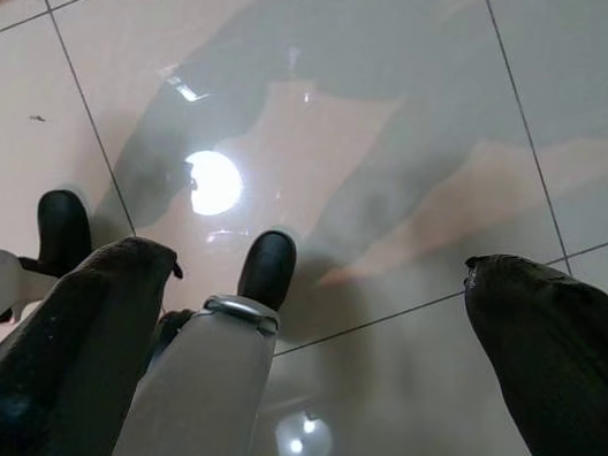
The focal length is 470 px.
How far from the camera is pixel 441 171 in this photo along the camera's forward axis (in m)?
0.64

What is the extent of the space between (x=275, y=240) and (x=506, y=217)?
0.31 m

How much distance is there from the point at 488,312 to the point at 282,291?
0.55 m

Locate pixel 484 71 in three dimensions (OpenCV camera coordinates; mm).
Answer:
(238, -207, 623)

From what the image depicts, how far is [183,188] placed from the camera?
646 millimetres

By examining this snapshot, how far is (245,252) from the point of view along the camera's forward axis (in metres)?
0.66

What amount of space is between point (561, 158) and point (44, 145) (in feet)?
2.34

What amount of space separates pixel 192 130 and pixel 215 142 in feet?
0.12

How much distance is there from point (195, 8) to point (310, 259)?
1.227ft

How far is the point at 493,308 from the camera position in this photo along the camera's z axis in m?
0.09

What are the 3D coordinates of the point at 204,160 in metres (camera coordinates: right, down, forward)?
(-0.138, -0.093, 0.639)

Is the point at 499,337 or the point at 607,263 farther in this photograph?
the point at 607,263

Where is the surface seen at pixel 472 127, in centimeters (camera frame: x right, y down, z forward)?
(22.6, -13.5, 63.3)

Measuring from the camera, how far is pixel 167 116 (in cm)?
63.4

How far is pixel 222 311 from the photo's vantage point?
1.252ft

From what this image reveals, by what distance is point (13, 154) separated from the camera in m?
0.64

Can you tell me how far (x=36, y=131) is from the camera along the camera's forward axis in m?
0.64

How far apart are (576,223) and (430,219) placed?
0.647 ft

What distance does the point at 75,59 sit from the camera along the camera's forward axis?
627 mm
